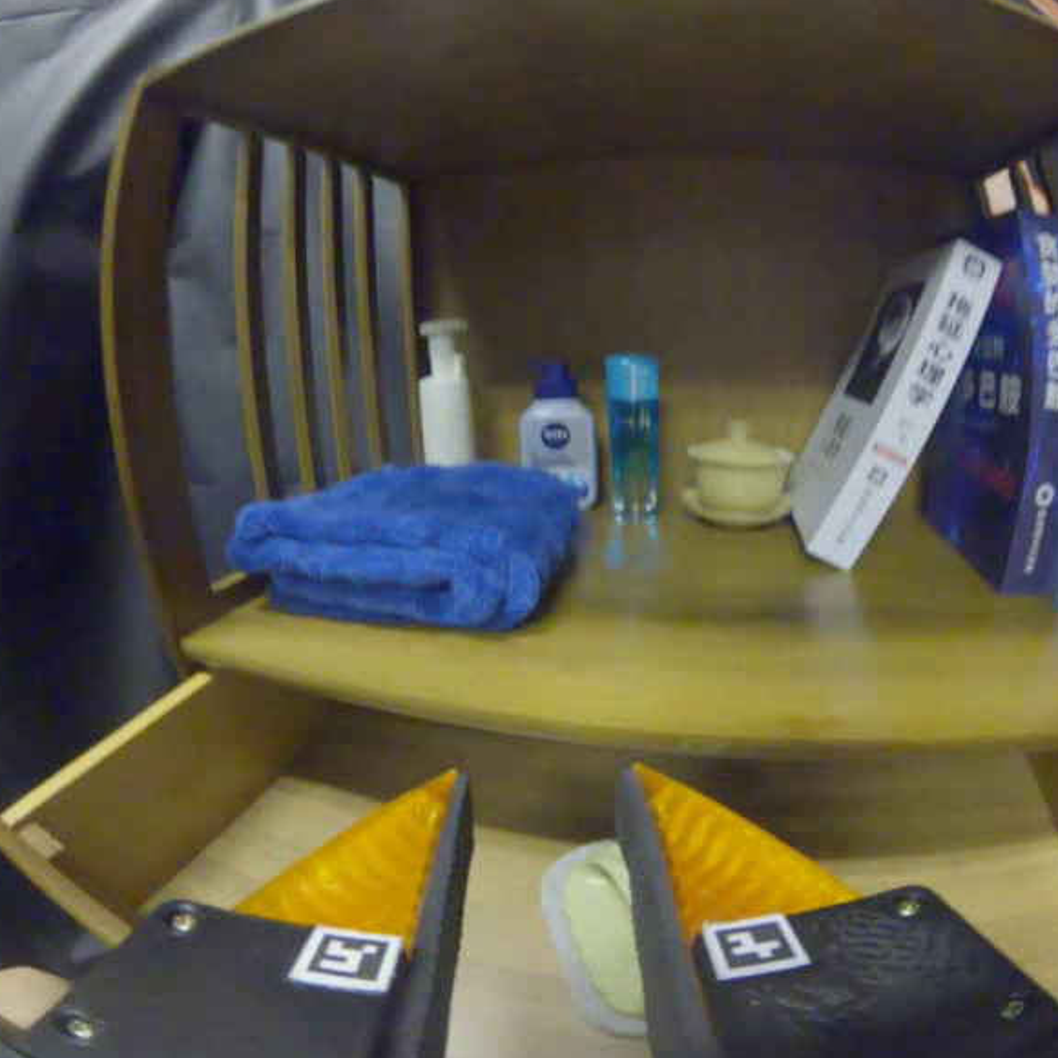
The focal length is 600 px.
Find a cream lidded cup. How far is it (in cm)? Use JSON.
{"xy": [737, 471], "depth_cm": 38.9}
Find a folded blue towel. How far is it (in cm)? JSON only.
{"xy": [409, 544], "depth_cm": 27.6}
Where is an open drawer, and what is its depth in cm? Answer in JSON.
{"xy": [145, 790], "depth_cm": 23.4}
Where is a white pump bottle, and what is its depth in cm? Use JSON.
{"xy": [449, 400], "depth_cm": 45.8}
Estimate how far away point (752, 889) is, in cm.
8.3
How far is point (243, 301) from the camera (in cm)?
30.2
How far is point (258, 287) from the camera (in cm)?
31.1
